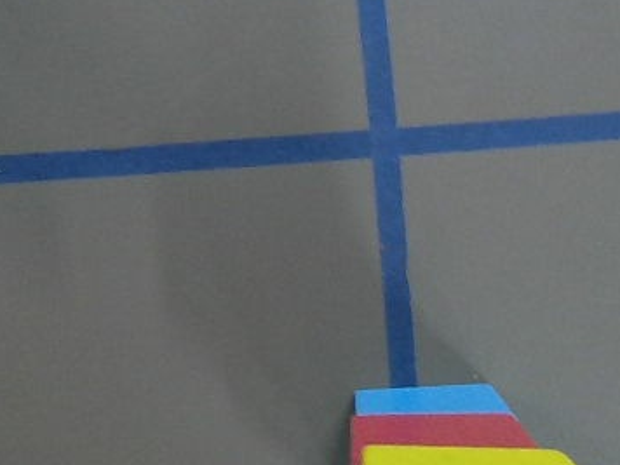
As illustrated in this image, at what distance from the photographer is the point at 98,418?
0.983 feet

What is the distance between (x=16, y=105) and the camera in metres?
0.295

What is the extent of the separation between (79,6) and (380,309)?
0.494 feet

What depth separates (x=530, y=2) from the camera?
0.282 meters

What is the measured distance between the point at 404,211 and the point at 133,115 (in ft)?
0.335

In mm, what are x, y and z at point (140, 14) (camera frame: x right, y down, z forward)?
(-59, -77, 290)

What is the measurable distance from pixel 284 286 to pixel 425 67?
0.093 m

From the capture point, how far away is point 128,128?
293 millimetres

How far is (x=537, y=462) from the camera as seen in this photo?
188 mm

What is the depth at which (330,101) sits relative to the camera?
11.35 inches

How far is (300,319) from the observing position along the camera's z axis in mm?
294

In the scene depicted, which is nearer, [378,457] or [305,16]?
[378,457]

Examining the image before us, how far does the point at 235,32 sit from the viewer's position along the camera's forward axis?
28.9 centimetres

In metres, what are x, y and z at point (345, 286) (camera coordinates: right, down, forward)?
(0.013, 0.020, 0.292)

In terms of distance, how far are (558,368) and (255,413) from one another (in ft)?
0.367

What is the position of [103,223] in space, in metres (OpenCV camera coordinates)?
(-0.073, -0.003, 0.295)

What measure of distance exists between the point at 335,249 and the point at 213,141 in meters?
0.058

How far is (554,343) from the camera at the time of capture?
0.948 ft

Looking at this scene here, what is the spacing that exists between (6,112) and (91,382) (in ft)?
0.329
